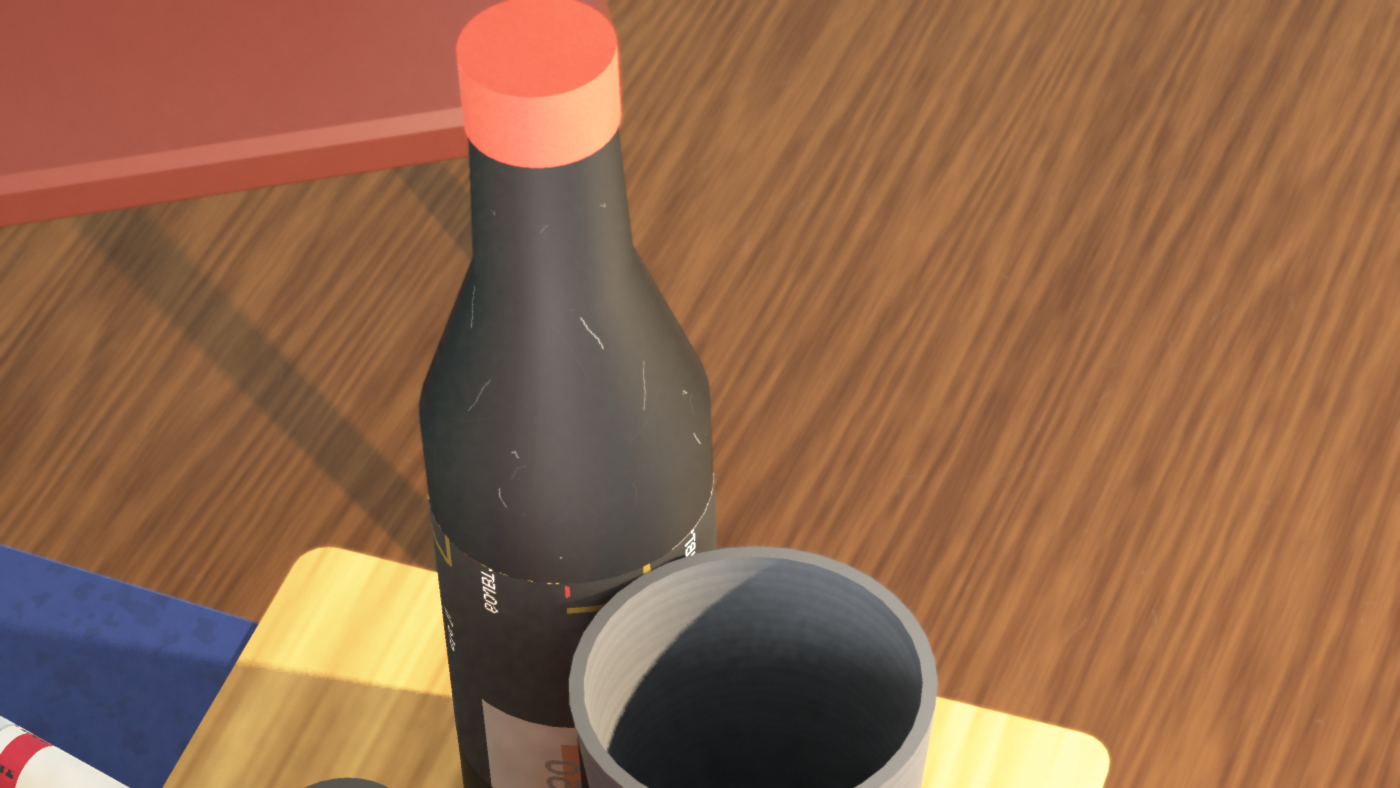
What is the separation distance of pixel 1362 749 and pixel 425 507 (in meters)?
0.555

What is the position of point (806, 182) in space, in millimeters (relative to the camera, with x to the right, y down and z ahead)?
(68, -135, 2259)

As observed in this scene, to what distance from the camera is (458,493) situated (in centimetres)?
71.4

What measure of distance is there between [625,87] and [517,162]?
1679 millimetres

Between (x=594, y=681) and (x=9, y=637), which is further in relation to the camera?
(x=9, y=637)

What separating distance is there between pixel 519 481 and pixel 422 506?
136.8 centimetres

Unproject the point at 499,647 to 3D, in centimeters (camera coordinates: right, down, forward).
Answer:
(-4.2, 5.3, 74.0)

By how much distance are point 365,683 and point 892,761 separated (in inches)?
8.09

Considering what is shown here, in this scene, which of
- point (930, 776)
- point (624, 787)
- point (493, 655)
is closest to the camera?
point (624, 787)

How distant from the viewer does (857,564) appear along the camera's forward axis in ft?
6.632

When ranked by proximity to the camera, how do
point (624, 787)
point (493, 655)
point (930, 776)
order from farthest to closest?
point (930, 776), point (493, 655), point (624, 787)

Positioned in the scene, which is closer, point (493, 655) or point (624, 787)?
point (624, 787)

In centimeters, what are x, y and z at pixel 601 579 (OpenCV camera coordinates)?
(-2.0, 3.8, 72.0)

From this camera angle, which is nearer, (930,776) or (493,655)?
(493,655)

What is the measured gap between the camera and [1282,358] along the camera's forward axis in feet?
6.993

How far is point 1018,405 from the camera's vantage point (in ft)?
6.921

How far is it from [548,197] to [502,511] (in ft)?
0.244

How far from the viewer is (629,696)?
2.400 feet

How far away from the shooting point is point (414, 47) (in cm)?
163.7

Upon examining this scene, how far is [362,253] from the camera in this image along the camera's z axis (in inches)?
87.53

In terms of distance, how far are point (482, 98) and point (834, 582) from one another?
0.443ft

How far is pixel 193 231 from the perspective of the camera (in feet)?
7.359

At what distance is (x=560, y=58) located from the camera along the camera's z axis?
0.657 m
